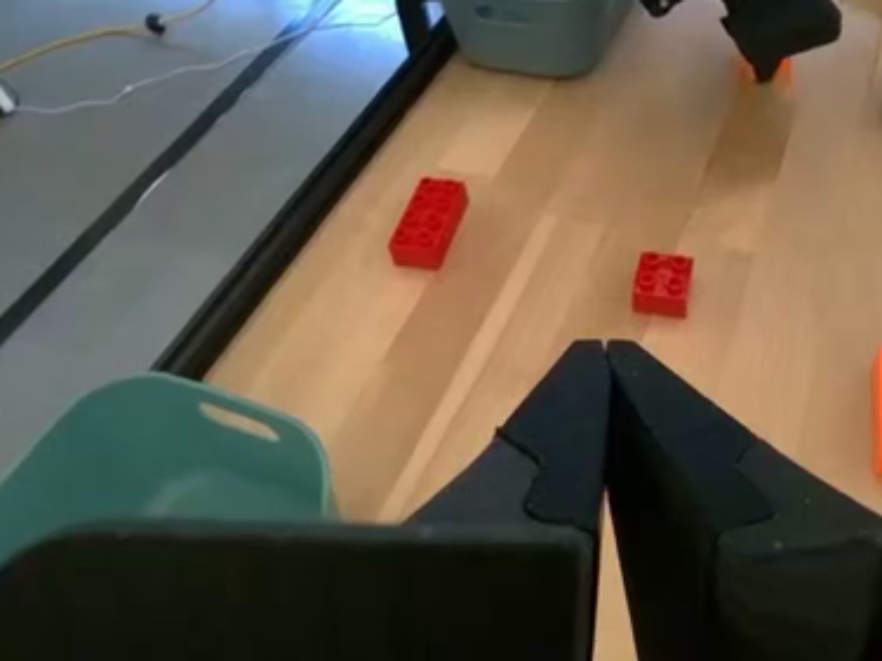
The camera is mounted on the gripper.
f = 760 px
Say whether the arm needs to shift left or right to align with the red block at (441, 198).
left

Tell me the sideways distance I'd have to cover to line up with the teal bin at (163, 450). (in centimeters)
left by 20.4

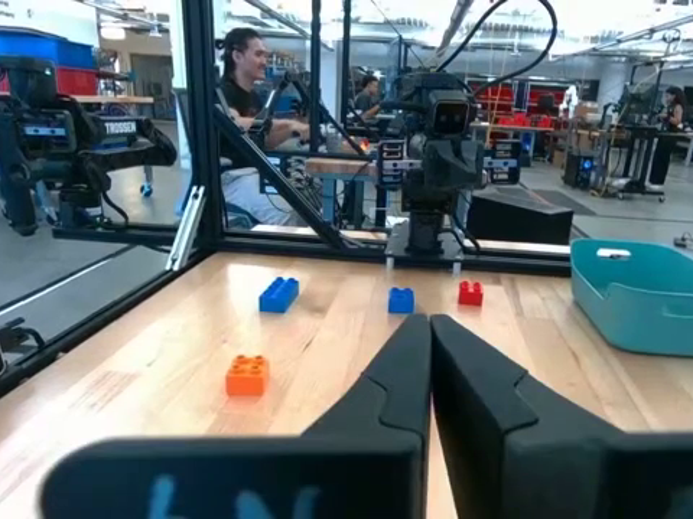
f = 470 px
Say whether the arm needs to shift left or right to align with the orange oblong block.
left

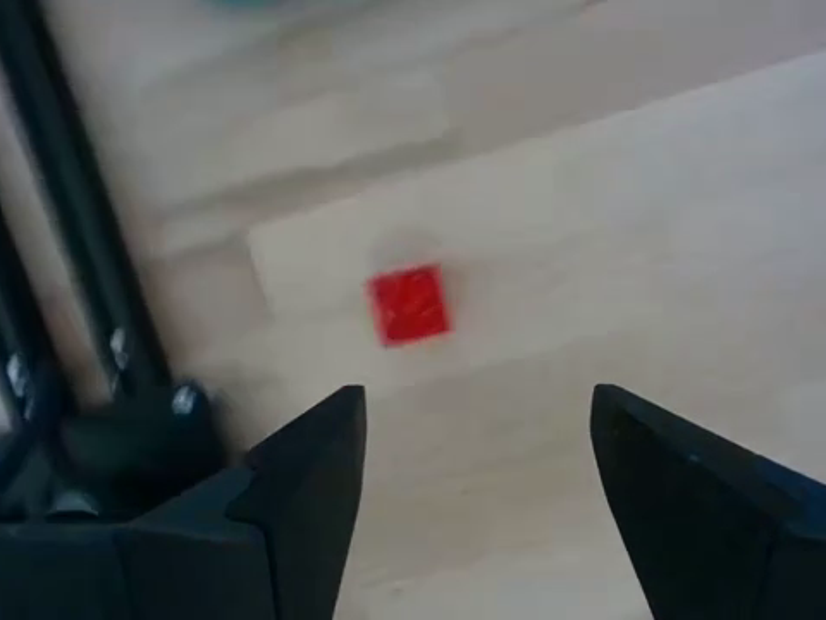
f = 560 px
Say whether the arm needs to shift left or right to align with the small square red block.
left

